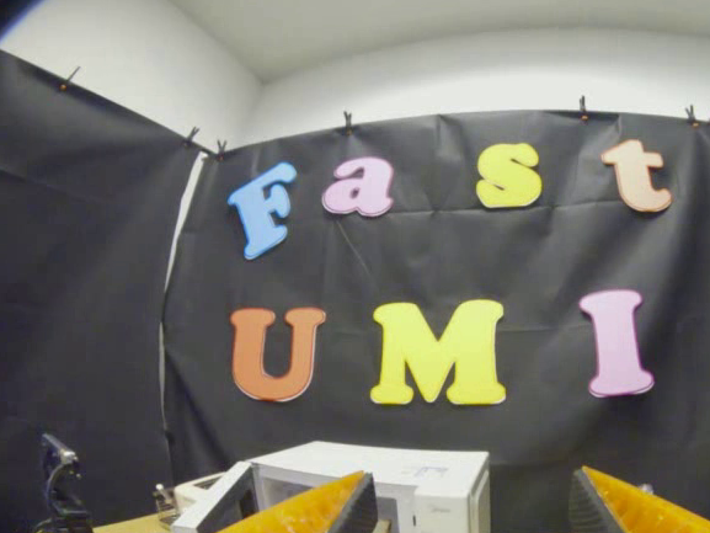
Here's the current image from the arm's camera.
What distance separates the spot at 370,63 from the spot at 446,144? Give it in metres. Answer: 1.017
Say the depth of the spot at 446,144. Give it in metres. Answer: 1.144
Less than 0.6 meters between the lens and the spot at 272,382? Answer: No.
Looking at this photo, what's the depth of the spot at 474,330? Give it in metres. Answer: 0.929
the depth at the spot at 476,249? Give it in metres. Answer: 0.995
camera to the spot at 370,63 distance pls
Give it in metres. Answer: 1.779
